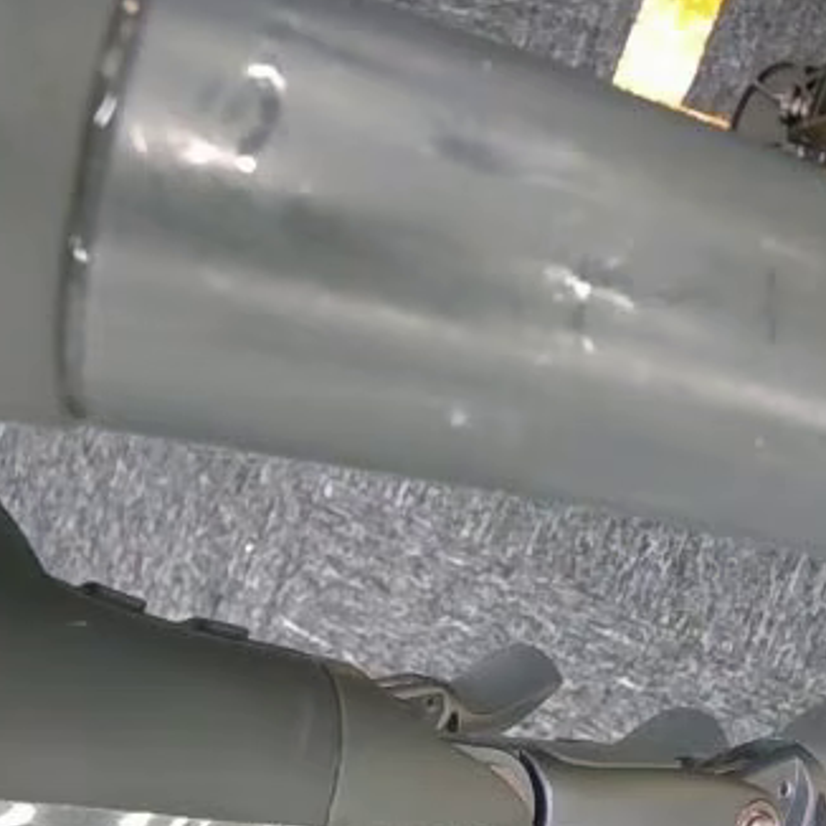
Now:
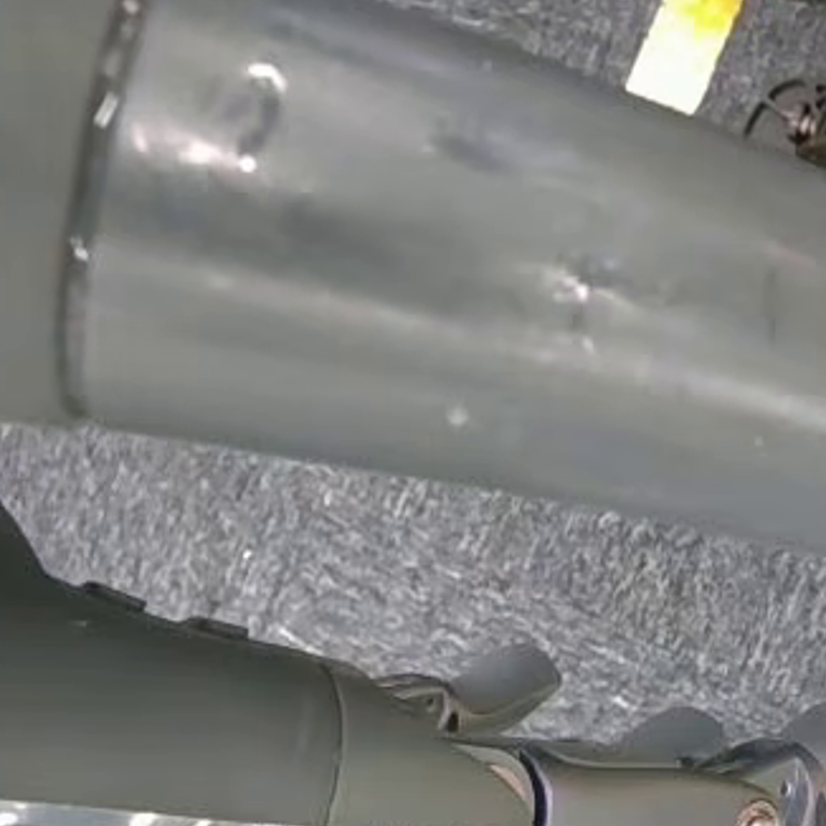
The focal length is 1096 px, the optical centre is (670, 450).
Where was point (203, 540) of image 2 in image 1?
[205, 535]
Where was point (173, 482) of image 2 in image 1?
[172, 478]
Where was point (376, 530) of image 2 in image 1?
[377, 520]
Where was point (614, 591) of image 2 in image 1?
[617, 573]
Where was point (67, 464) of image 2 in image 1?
[64, 463]
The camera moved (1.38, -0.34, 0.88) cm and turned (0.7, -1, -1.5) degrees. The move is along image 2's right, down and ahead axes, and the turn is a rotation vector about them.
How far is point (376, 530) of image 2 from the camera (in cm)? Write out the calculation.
In image 1: (377, 520)
Lens distortion: small
Without the rotation = (377, 520) rotated by (-0.7, 1, 1.5) degrees = (395, 526)
Shift in x = 395 − 376 = 19 px
Pixels from centre = 395 − 670 = -275 px
Depth = (focal length × move right − pixels from centre × move ahead) / shift = (1096 × 1.38 − (-275) × 0.88) / 19 = (1512.48 − (-242)) / 19 = 1754.48 / 19 = 92.3 cm
